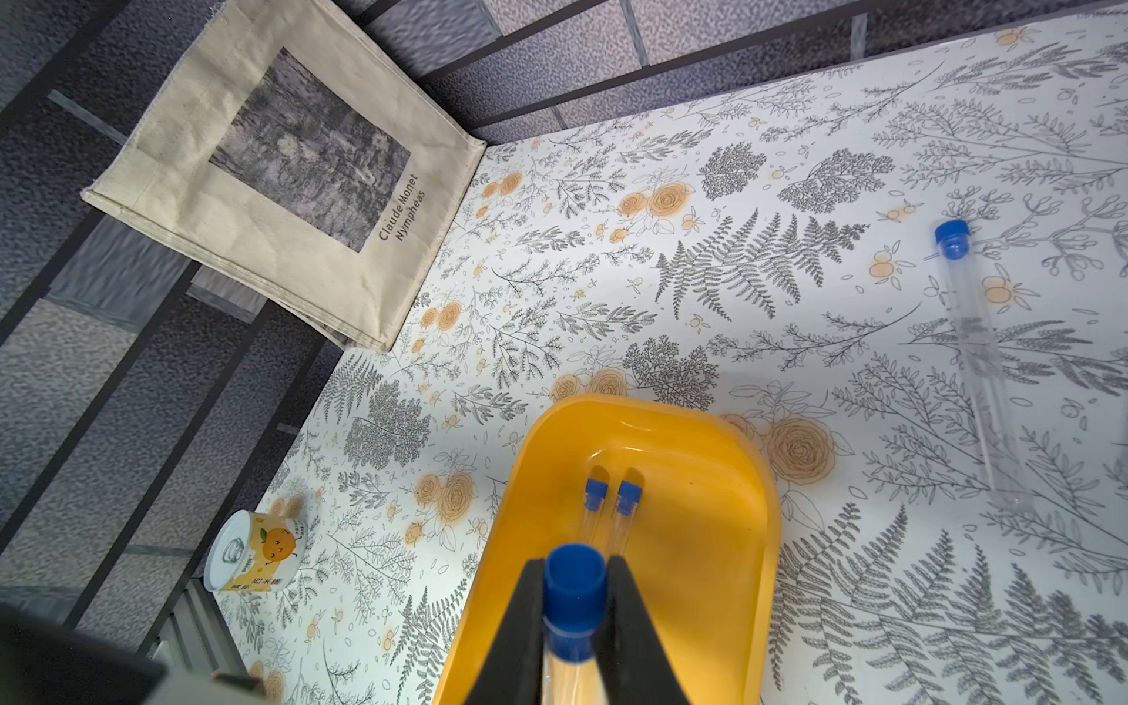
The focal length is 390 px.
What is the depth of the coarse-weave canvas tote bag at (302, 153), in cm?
49.2
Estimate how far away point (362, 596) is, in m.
0.380
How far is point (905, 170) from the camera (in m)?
0.287
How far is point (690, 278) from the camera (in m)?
0.343
